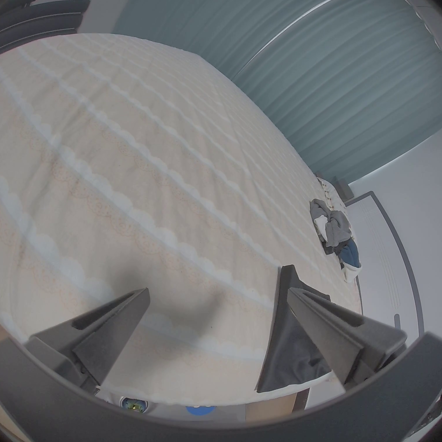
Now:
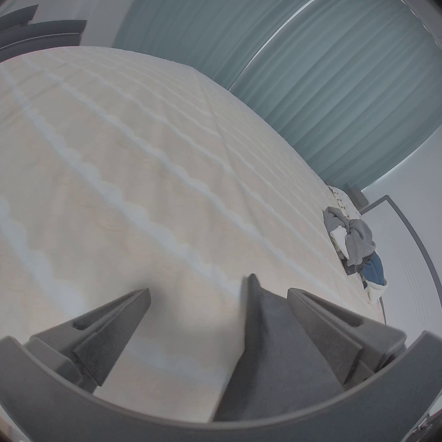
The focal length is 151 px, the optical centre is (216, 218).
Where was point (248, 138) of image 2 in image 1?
[255, 139]
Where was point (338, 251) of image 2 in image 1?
[319, 234]
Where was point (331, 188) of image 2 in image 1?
[320, 180]
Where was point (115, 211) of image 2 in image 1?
[199, 203]
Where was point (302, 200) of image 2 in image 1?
[293, 193]
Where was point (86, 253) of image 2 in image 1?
[192, 227]
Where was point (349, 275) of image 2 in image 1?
[327, 254]
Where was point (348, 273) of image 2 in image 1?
[327, 253]
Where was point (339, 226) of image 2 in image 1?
[322, 215]
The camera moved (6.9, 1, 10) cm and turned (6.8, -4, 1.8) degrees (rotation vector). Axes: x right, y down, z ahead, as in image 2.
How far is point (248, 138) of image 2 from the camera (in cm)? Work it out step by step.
Same point in image 1: (255, 139)
Lens distortion: too large to triangulate
Depth by eye: about 39.5 cm
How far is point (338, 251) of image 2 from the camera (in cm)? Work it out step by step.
Same point in image 1: (319, 234)
Lens distortion: too large to triangulate
Depth by eye: about 37.1 cm
